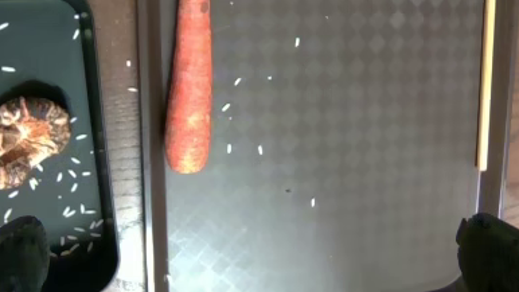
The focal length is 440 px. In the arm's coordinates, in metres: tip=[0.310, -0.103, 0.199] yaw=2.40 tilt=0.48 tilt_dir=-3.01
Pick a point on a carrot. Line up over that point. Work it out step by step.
Carrot: at (190, 102)
Going straight down, the gripper lands at: (157, 106)
Gap right in the image ≈ 0.019 m
Gap up in the image ≈ 0.005 m
Image right, in the arm's axes = (cos(yaw), sin(yaw)) = (cos(2.40), sin(2.40)) = (-0.737, 0.675)
Image up, in the arm's axes = (-sin(yaw), cos(yaw)) = (-0.675, -0.737)
Move = gap right × image right + gap up × image up = 0.019 × (-0.737, 0.675) + 0.005 × (-0.675, -0.737) = (-0.017, 0.009) m
Target = tip + move = (0.310, -0.103) + (-0.017, 0.009) = (0.293, -0.094) m
Length of the move = √((-0.017)² + 0.009²) = 0.019 m
Lined up already (within 0.02 m)? 0.019 < 0.02, so yes
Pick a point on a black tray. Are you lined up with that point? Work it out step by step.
Black tray: at (300, 236)
Going straight down, the gripper lands at: (157, 106)
Gap right in the image ≈ 0.107 m
Gap up in the image ≈ -0.104 m
Image right, in the arm's axes = (cos(yaw), sin(yaw)) = (cos(2.40), sin(2.40)) = (-0.737, 0.675)
Image up, in the arm's axes = (-sin(yaw), cos(yaw)) = (-0.675, -0.737)
Move = gap right × image right + gap up × image up = 0.107 × (-0.737, 0.675) + (-0.104) × (-0.675, -0.737) = (-0.009, 0.149) m
Target = tip + move = (0.310, -0.103) + (-0.009, 0.149) = (0.301, 0.046) m
Length of the move = √((-0.009)² + 0.149²) = 0.149 m
Lined up (within 0.02 m)? 0.149 ≥ 0.02, so no
